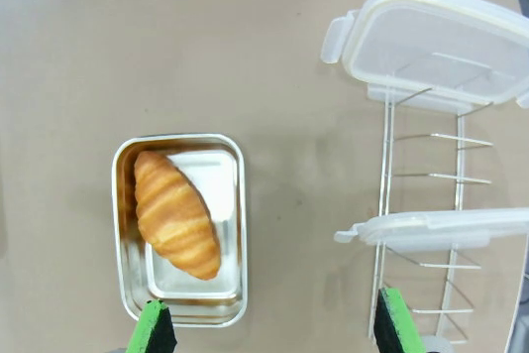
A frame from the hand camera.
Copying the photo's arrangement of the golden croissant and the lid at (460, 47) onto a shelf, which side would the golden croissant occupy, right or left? Left
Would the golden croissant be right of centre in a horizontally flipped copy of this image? Yes
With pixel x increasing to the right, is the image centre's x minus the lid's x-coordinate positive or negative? Negative
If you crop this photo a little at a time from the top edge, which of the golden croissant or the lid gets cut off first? The lid
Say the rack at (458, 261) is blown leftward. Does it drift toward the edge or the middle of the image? The middle
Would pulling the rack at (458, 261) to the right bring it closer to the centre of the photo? No
